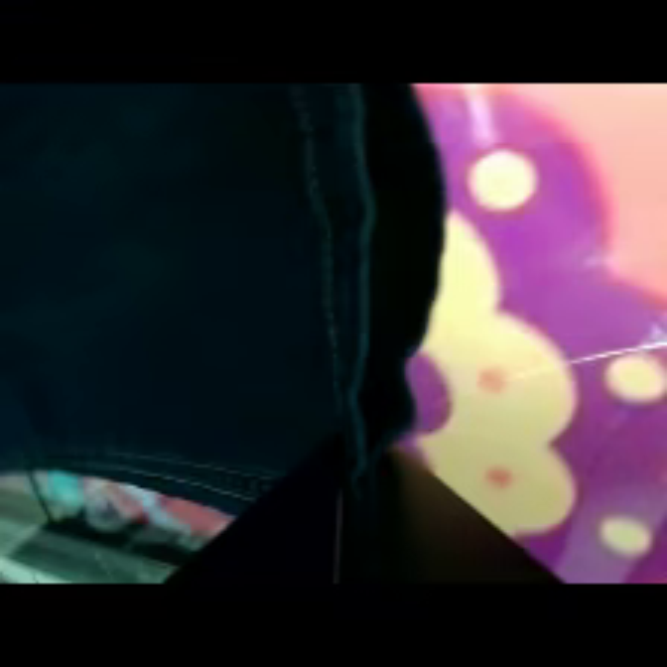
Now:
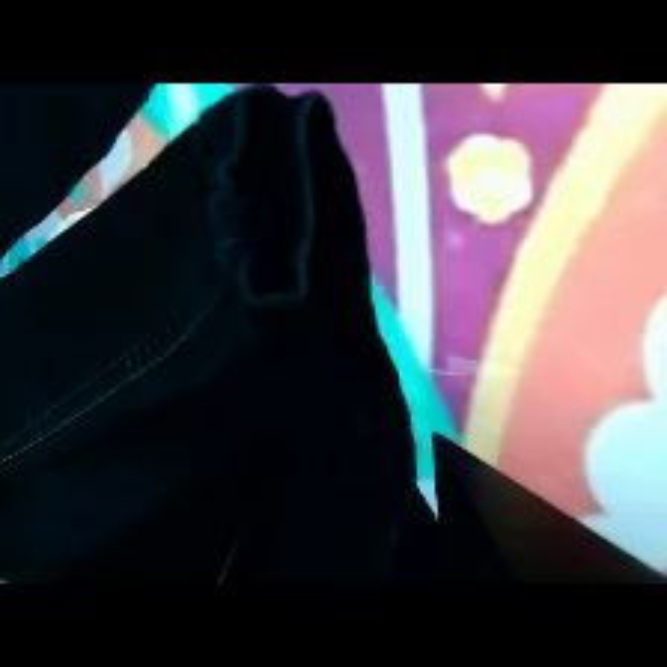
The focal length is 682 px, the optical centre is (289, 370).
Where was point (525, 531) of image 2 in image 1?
on the gripper
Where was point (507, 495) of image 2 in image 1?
on the gripper
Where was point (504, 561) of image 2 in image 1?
on the gripper
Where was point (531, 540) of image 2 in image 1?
on the gripper
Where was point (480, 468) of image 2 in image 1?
on the gripper
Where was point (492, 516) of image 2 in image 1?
on the gripper
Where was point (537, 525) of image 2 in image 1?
on the gripper
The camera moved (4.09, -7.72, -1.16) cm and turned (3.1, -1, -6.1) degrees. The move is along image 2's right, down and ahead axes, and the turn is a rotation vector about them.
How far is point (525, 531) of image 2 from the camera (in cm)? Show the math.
Same point in image 1: it moves with the camera, so can't triangulate
Depth ≈ 11.2 cm
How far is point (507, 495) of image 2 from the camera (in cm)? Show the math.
Same point in image 1: it moves with the camera, so can't triangulate
Depth ≈ 12.6 cm
